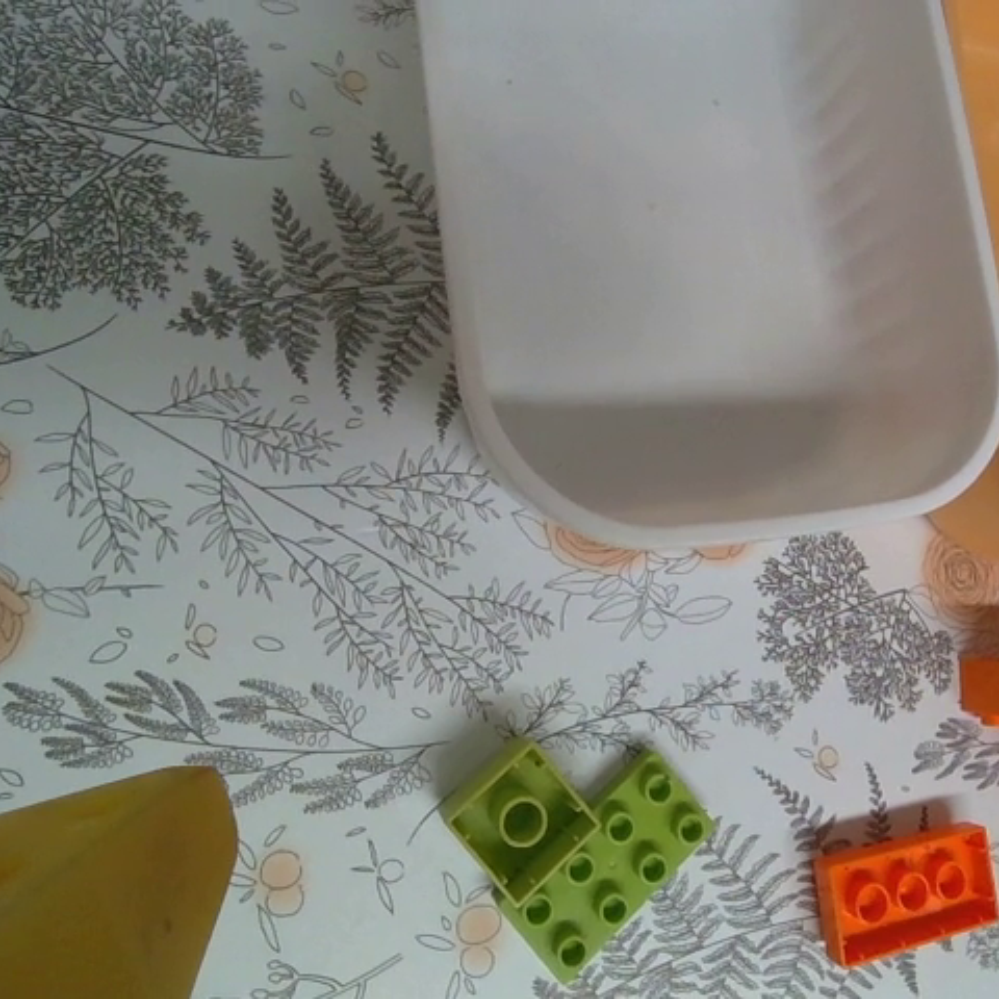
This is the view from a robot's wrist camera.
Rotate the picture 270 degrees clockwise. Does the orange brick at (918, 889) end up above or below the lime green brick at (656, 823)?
above
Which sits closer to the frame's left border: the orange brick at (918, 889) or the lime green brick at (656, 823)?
the lime green brick
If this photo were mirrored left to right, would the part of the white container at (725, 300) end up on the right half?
no
